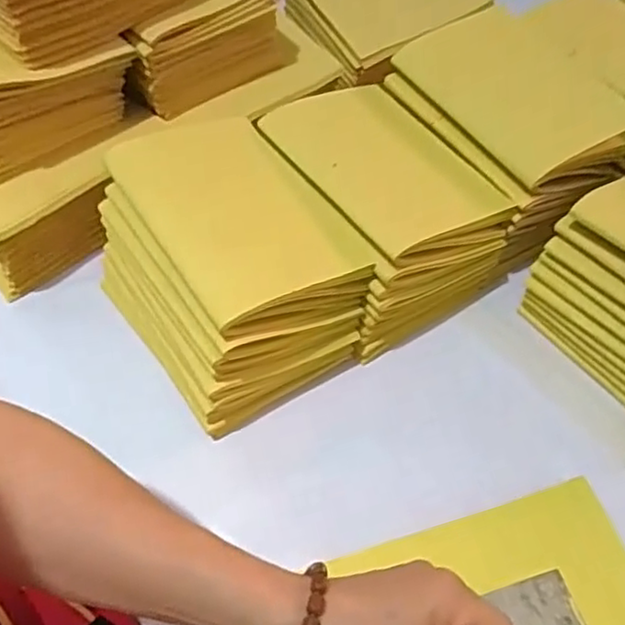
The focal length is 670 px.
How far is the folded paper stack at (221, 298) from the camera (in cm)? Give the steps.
Edge pixels: (144, 135), (320, 379)
Actual size: about 20.9 cm
Size in the image = sqrt((320 - 144)^2 + (379 - 135)^2) = 301 px
Depth = focal length * actual size / size in the image = 670 * 20.9 / 301 = 46.5 cm
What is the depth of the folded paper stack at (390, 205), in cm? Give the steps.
Edge pixels: (335, 91), (438, 322)
Actual size: about 19.0 cm
Size in the image = sqrt((438 - 335)^2 + (322 - 91)^2) = 253 px
Depth = focal length * actual size / size in the image = 670 * 19.0 / 253 = 50.3 cm
